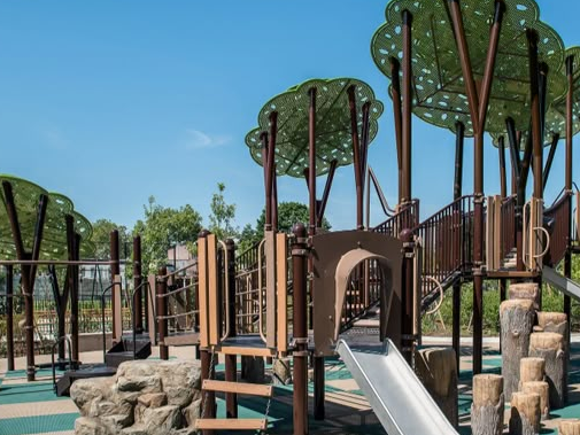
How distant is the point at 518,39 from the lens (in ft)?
46.1

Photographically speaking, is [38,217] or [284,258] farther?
[38,217]

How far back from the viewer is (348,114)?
18.7 metres

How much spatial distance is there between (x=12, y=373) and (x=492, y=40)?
12.9 metres

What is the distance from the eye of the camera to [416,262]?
860 centimetres

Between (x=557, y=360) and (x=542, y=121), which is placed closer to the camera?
(x=557, y=360)

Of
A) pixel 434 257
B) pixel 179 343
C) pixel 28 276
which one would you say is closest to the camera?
pixel 179 343

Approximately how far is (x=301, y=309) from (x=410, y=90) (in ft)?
21.1

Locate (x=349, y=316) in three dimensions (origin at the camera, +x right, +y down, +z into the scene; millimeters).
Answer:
(921, 1521, 10405)

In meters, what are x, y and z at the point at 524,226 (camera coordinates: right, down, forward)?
(4.56, 0.18, 12.99)

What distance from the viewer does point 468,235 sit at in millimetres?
12551

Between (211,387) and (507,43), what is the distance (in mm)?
10151

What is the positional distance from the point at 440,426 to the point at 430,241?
18.6 ft

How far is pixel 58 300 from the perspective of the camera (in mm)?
17012

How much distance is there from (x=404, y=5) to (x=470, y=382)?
24.3 feet

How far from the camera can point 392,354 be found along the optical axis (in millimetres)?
7775

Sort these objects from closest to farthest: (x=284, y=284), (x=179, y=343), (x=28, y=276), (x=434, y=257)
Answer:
(x=284, y=284) → (x=179, y=343) → (x=434, y=257) → (x=28, y=276)

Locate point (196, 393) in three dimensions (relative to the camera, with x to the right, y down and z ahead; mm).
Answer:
(-1134, 2151, 8355)

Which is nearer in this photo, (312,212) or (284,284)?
(284,284)

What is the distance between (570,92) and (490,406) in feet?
31.9

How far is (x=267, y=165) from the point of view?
18.1 metres

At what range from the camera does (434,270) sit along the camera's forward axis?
12.2 m

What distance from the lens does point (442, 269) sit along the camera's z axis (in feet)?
40.0
